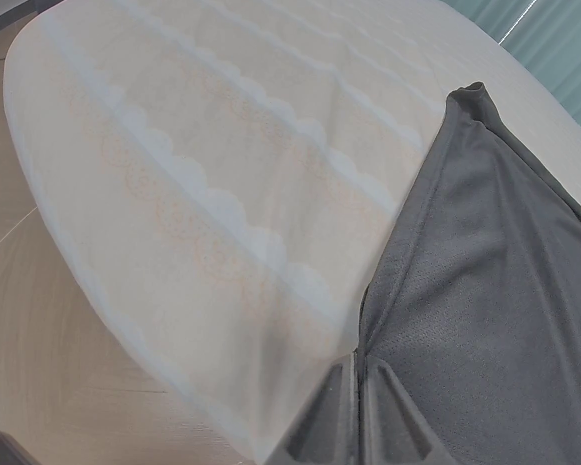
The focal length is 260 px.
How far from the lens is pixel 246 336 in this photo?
0.111 meters

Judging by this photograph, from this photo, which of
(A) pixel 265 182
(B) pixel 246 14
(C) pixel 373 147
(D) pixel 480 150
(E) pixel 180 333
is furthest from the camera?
(B) pixel 246 14

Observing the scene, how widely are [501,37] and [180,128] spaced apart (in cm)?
168.5

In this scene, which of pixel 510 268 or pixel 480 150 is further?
pixel 480 150

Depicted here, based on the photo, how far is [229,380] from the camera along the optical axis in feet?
0.347

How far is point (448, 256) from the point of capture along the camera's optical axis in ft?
0.443

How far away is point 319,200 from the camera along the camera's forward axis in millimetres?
145

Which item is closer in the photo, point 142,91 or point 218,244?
point 218,244

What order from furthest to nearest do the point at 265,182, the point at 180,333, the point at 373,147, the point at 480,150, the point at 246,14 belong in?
the point at 246,14
the point at 480,150
the point at 373,147
the point at 265,182
the point at 180,333

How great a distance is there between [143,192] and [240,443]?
128 millimetres

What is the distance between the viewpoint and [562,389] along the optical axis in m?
0.104

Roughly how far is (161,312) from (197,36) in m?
0.219

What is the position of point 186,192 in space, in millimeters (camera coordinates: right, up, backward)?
(-53, 20, -132)

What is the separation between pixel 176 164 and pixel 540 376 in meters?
0.268

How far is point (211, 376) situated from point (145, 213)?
0.082 m

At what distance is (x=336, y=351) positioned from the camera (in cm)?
11.3

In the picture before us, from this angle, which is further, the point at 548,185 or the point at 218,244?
the point at 548,185

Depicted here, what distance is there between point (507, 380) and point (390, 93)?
0.837ft

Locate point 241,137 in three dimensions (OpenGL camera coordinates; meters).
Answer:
(-0.031, 0.056, -0.153)

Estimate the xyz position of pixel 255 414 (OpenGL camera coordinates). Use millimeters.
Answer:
(-19, -79, -102)

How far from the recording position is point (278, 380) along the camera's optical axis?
4.18 inches

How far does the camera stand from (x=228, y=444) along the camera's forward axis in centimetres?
10.3

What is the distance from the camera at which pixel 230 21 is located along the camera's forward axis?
218mm
